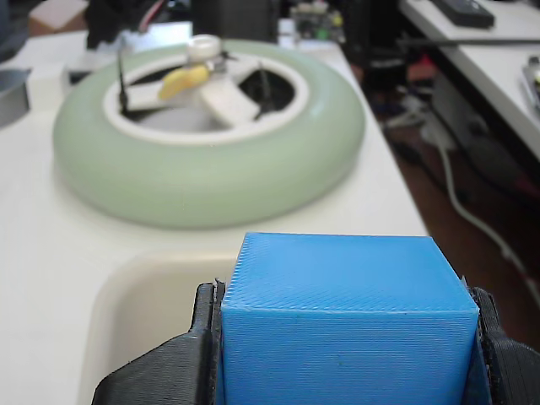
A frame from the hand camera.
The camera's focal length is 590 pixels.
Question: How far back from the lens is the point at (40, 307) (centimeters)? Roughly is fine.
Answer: About 38 cm.

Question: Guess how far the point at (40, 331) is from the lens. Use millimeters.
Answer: The camera is 358 mm from the point at (40, 331).

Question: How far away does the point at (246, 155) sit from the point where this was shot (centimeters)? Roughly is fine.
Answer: Approximately 44 cm.

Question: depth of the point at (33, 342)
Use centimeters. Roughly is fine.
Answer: The camera is 35 cm from the point at (33, 342).

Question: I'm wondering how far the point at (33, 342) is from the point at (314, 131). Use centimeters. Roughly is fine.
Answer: Roughly 28 cm.

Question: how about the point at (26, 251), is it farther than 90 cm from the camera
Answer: No.

